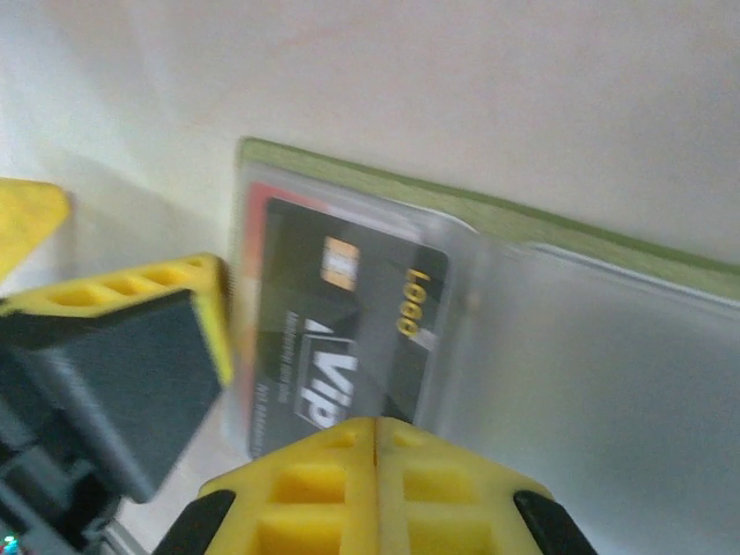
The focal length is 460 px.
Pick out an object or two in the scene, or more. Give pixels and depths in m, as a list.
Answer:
- card holder [579,335]: 0.089 m
- dark card [347,312]: 0.116 m

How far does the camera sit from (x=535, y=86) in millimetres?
87

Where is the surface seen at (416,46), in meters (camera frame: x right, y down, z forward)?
(0.011, -0.050, 0.098)

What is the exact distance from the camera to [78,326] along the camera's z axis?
9.3 centimetres

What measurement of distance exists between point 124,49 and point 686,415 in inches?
7.44

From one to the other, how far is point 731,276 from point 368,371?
7.7 centimetres

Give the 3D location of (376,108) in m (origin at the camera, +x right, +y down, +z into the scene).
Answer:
(0.002, -0.040, 0.107)

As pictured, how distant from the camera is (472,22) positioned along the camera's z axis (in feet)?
0.298

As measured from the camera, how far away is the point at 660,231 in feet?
0.266

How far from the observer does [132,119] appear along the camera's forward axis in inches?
6.30

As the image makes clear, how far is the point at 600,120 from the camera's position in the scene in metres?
0.083

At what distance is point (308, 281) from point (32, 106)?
17.0cm

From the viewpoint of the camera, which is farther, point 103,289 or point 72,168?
point 72,168

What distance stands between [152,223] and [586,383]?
0.495 feet

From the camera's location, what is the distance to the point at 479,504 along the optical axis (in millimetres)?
62

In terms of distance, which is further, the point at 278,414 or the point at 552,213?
the point at 278,414

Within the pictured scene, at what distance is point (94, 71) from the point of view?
166 millimetres

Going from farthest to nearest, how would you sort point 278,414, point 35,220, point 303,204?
point 35,220
point 278,414
point 303,204
